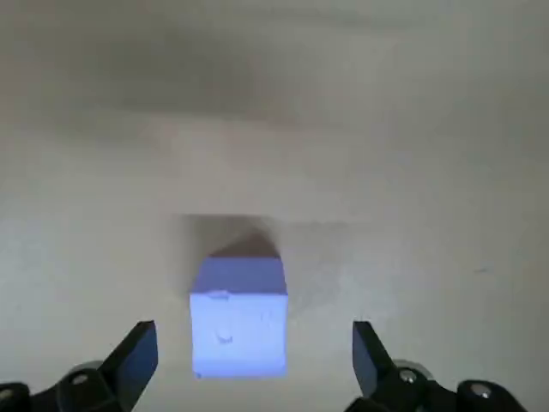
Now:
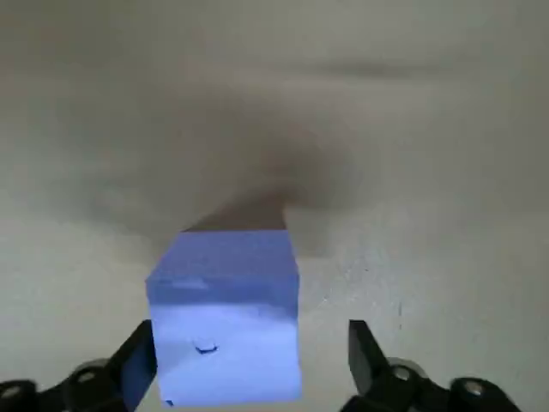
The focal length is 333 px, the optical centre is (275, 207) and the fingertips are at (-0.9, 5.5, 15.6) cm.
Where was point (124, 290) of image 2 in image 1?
[164, 297]
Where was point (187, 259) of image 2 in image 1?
[213, 278]
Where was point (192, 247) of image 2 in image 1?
[217, 269]
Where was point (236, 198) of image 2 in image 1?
[245, 232]
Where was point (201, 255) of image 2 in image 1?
[222, 276]
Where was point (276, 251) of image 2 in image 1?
[273, 275]
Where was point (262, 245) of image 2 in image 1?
[264, 270]
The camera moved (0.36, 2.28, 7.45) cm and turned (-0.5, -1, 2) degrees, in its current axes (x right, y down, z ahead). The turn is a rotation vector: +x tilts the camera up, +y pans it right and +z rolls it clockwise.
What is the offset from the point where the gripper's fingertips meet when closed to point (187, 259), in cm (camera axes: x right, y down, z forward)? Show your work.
In image 1: (213, 278)
Lens distortion: small
Corrected for the turn = (213, 278) rotated by (0.5, 1, -2) degrees = (222, 277)
Parallax in x = 222 − 187 = 35 px
Pixels from centre = 222 − 275 = -53 px
Depth = (focal length × move right − pixels from centre × move ahead) / parallax = (333 × 0.36 − (-53) × 7.45) / 35 = (119.88 − (-394.85)) / 35 = 514.73 / 35 = 14.7 cm
Right of the camera = (x − centre x) × depth / focal length = (187 − 275) × 14.7 / 333 = -3.9 cm
Down from the camera = (y − centre y) × depth / focal length = (259 − 207) × 14.7 / 333 = 2.3 cm
From the fingertips = (right, down, depth) − fingertips = (-3.9, 2.3, 14.7) − (-0.9, 5.5, 15.6) = (-3.0, -3.2, -0.9) cm
Is that point where the fingertips would close? no
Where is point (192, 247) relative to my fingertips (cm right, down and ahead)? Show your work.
In image 1: (217, 269)
Lens distortion: small
Corrected for the turn = (217, 269) rotated by (0.5, 1, -2) degrees = (225, 268)
Parallax in x = 225 − 192 = 33 px
Pixels from centre = 225 − 275 = -50 px
Depth = (focal length × move right − pixels from centre × move ahead) / parallax = (333 × 0.36 − (-50) × 7.45) / 33 = (119.88 − (-372.5)) / 33 = 492.38 / 33 = 14.9 cm
Right of the camera = (x − centre x) × depth / focal length = (192 − 275) × 14.9 / 333 = -3.7 cm
Down from the camera = (y − centre y) × depth / focal length = (247 − 207) × 14.9 / 333 = 1.8 cm
From the fingertips = (right, down, depth) − fingertips = (-3.7, 1.8, 14.9) − (-0.9, 5.5, 15.6) = (-2.8, -3.7, -0.7) cm
Is that point where the fingertips would close? no
